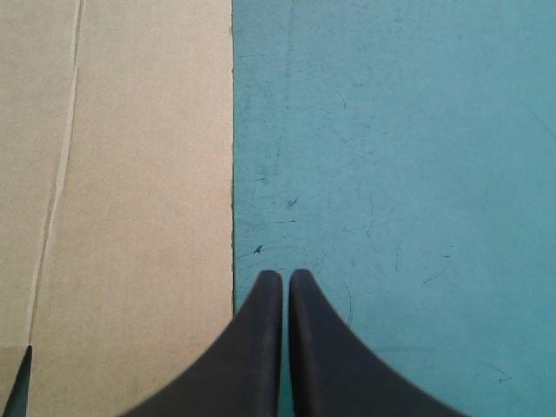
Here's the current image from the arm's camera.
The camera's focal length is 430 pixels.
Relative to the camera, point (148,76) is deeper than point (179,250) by 0.038 meters.
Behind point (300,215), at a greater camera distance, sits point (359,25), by 0.044 meters.
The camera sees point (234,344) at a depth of 0.081 meters.
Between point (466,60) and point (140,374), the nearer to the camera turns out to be point (140,374).
